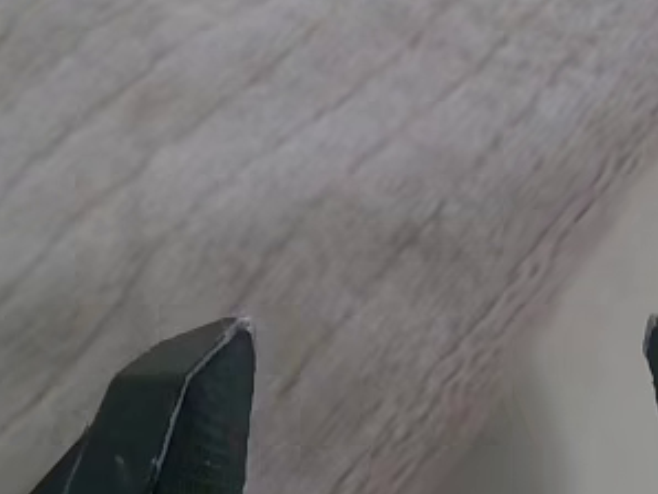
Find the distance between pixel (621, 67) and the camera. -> About 138mm from the camera.
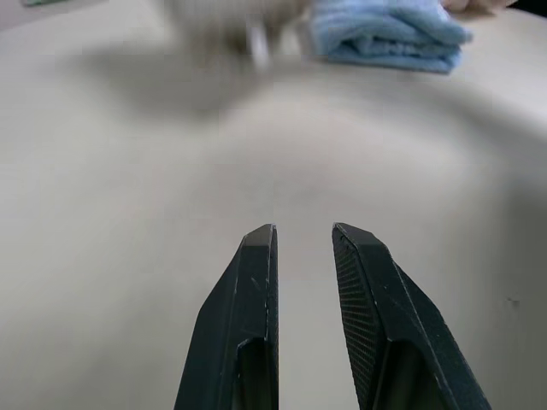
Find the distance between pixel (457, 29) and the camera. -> About 351mm from the camera.
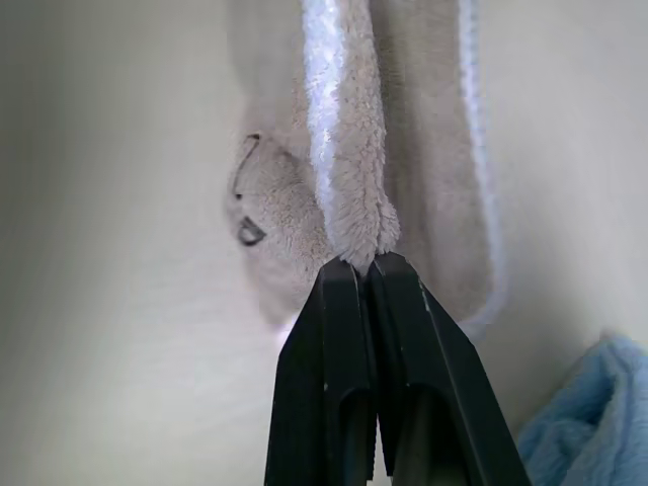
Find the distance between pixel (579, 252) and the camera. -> About 185mm from the camera.
